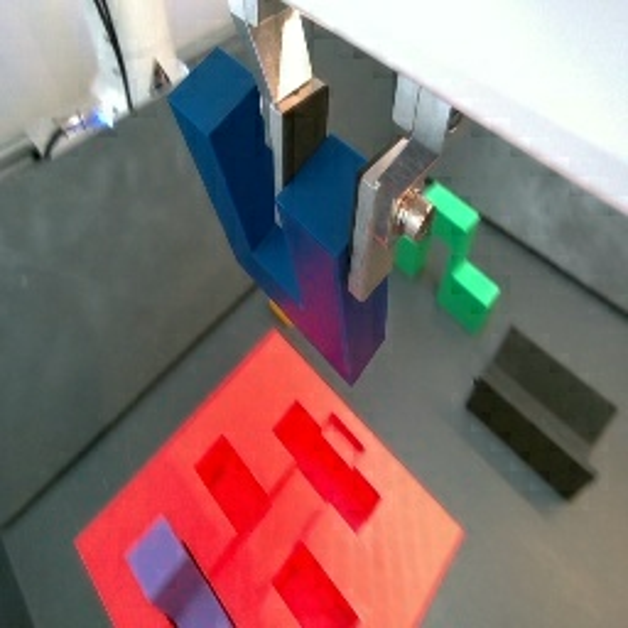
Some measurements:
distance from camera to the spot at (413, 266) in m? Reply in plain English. The depth at the spot at (413, 266) is 0.517 metres.
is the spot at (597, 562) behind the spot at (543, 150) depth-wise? yes
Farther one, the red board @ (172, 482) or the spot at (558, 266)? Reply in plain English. Of the red board @ (172, 482) and the spot at (558, 266), the one farther from the camera is the spot at (558, 266).
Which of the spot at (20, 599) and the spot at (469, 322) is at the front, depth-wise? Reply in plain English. Of the spot at (20, 599) and the spot at (469, 322), the shallower in depth is the spot at (20, 599).
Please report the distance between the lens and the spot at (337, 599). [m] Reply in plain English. The depth at the spot at (337, 599) is 0.332 metres.
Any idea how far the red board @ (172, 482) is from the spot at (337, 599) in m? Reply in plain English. Between the red board @ (172, 482) and the spot at (337, 599), the distance is 0.164 metres.
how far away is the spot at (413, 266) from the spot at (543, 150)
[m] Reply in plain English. The vector from the spot at (543, 150) to the spot at (413, 266) has a length of 0.463 metres.
